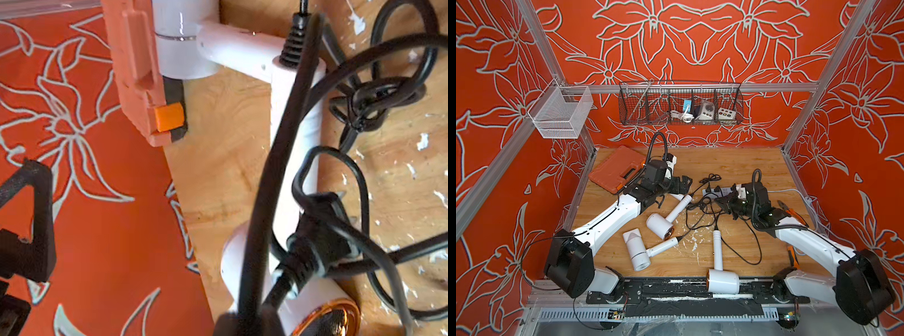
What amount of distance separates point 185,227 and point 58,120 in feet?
1.01

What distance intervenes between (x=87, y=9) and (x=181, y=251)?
0.49 meters

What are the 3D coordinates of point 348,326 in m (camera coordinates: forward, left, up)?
(0.328, -0.100, -0.115)

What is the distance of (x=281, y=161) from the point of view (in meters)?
0.11

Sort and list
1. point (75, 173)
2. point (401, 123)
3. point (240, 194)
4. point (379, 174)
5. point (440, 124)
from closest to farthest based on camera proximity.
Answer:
1. point (440, 124)
2. point (401, 123)
3. point (379, 174)
4. point (240, 194)
5. point (75, 173)

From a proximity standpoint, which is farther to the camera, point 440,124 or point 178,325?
point 178,325

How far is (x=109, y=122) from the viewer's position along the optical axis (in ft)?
2.58

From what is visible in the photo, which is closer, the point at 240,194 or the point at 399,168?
the point at 399,168

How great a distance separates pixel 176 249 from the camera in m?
0.79

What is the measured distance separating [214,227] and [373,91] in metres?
0.42

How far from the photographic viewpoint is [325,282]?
12.58 inches

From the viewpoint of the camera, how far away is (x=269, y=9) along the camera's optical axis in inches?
12.54

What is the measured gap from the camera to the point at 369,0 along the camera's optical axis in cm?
22.1

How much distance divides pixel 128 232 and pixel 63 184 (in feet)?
0.46

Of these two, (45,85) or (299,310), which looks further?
(45,85)

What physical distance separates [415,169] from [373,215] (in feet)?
0.18

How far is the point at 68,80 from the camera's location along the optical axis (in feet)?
2.54

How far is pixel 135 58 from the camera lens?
54.8cm

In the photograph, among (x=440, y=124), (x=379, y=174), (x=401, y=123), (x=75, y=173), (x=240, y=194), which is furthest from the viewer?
(x=75, y=173)

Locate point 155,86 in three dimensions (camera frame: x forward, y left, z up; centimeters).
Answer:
(53.9, 9.2, 10.6)

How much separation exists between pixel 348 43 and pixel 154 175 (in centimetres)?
59.7

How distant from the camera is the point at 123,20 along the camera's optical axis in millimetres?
540

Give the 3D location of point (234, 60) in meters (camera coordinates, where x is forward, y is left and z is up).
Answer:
(0.322, -0.009, 0.085)
